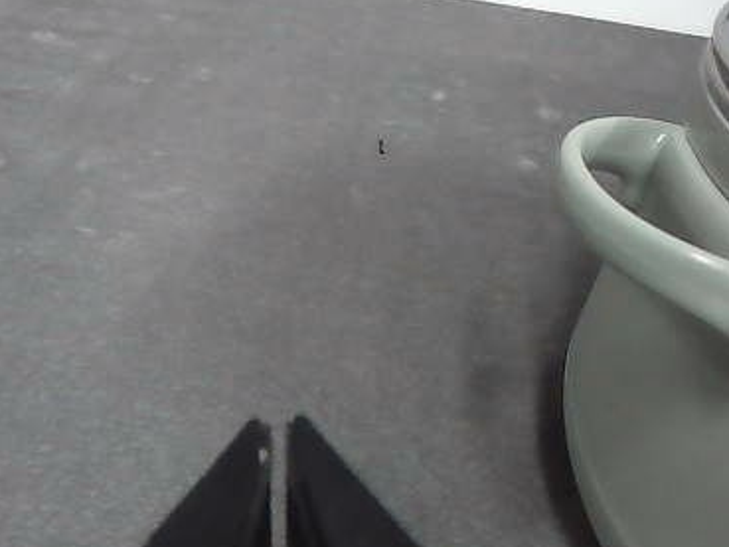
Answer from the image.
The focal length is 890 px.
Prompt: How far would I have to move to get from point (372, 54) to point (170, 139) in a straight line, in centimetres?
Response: Roughly 19.4 centimetres.

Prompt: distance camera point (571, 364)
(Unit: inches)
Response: The camera is 11.3 inches from point (571, 364).

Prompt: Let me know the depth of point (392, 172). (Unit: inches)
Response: Depth: 17.9 inches.

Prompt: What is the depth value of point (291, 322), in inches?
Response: That's 13.5 inches.

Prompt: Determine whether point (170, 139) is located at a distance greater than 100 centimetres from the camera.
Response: Nope

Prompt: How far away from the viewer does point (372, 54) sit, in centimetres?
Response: 59.0 centimetres, roughly.

